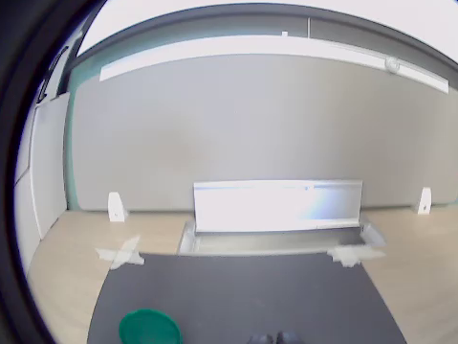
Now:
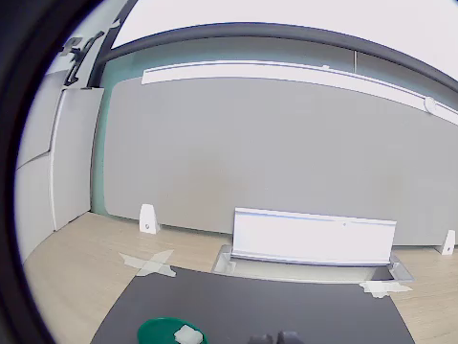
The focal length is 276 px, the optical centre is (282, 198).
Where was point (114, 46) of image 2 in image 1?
[78, 54]
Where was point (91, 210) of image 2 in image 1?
[67, 208]
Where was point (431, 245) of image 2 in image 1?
[405, 204]
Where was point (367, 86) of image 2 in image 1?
[321, 49]
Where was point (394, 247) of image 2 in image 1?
[363, 208]
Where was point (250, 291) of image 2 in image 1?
[216, 270]
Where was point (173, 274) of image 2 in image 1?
[142, 261]
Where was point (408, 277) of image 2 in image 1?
[381, 240]
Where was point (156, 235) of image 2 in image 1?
[124, 222]
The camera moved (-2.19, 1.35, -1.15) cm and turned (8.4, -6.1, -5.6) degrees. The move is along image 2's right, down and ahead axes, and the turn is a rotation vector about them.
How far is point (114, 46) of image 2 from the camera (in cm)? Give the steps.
In image 1: (78, 54)
Lens distortion: too large to triangulate
Depth ≈ 40.0 cm
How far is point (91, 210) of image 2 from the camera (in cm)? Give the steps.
In image 1: (67, 208)
Lens distortion: too large to triangulate
Depth ≈ 54.3 cm
